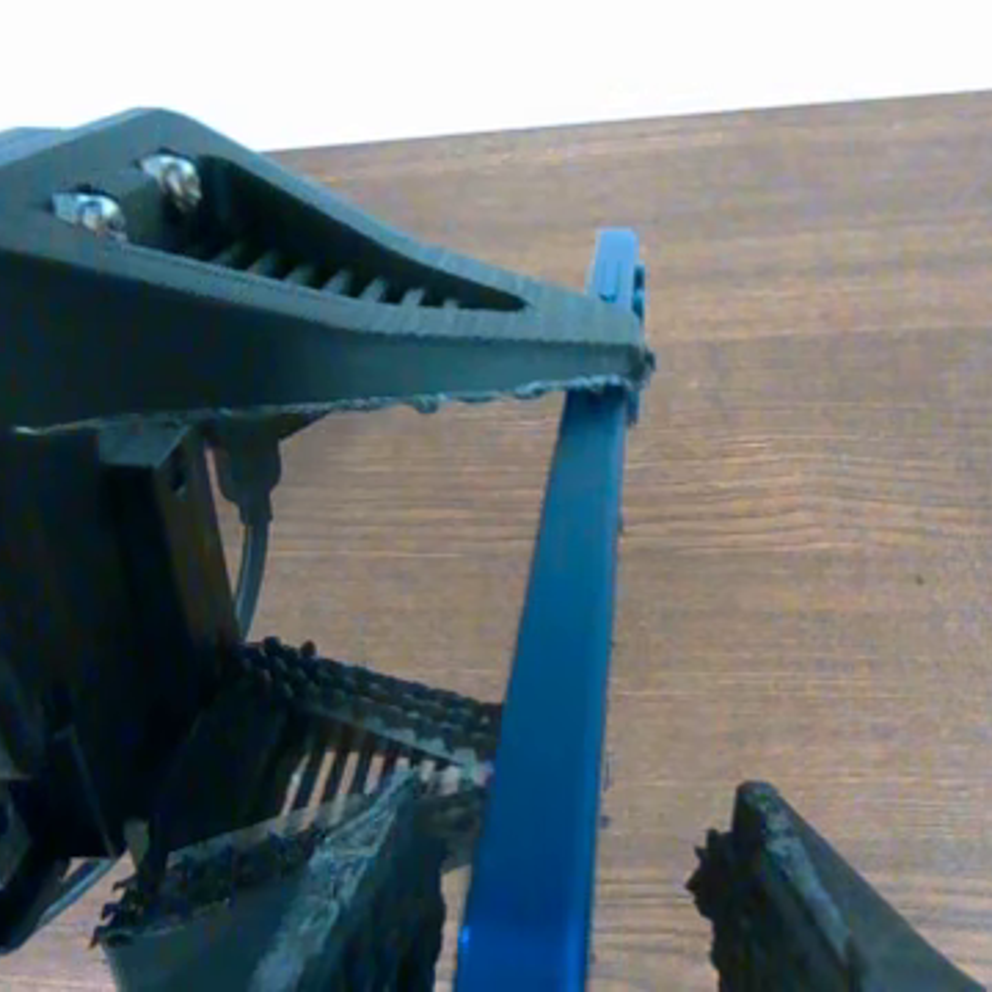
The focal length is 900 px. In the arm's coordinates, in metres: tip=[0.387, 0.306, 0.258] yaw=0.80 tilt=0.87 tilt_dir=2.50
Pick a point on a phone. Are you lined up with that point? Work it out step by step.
Phone: pixel (563, 635)
Spot straight below the gripper: (579, 821)
Error right in the picture ≈ 0.000 m
Error up in the picture ≈ 0.017 m
Picture right, in the arm's axes = (cos(yaw), sin(yaw)) = (cos(0.80), sin(0.80)) = (0.697, 0.717)
Picture up, in the arm's axes = (-sin(yaw), cos(yaw)) = (-0.717, 0.697)
Move = error right × picture right + error up × picture up = 0.000 × (0.697, 0.717) + 0.017 × (-0.717, 0.697) = (-0.012, 0.012) m
Target = tip + move = (0.387, 0.306) + (-0.012, 0.012) = (0.375, 0.318) m
Distance to move = √((-0.012)² + 0.012²) = 0.017 m
Lined up (within 0.02 m)? 0.017 < 0.02, so yes
